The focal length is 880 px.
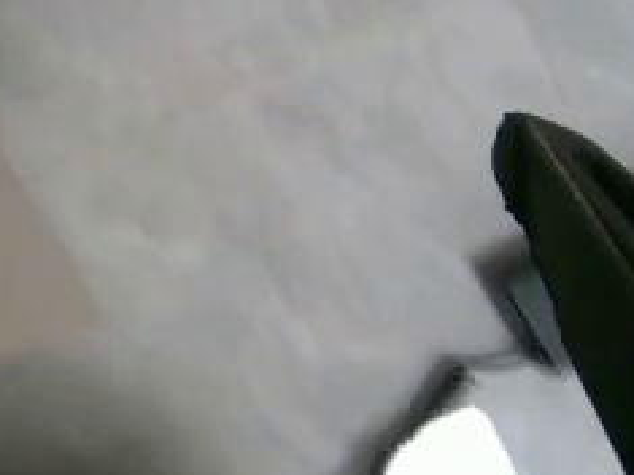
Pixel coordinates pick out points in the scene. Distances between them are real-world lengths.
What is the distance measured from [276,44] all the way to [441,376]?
338 millimetres

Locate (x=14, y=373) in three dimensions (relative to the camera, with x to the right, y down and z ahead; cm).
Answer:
(-28.1, 13.0, 79.9)

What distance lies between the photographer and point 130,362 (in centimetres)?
81.3

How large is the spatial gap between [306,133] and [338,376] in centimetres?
22.4

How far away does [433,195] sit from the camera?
848 millimetres

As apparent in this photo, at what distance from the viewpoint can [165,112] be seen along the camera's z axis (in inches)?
32.90

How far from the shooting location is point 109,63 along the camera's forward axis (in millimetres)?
833

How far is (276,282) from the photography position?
32.74 inches

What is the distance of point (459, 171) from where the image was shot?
33.55 inches

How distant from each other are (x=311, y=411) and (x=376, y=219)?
183mm

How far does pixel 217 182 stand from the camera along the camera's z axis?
2.738 feet

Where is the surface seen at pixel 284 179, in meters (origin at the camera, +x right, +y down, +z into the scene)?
(-0.032, -0.054, 0.840)

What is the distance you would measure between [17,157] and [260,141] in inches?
9.26

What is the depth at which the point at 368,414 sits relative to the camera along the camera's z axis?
82.8cm

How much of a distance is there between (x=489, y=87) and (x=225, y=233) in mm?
278

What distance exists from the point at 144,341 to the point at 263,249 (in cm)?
13.9

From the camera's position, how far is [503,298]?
0.841m

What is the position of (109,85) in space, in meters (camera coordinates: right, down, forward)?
(-0.200, -0.148, 0.832)
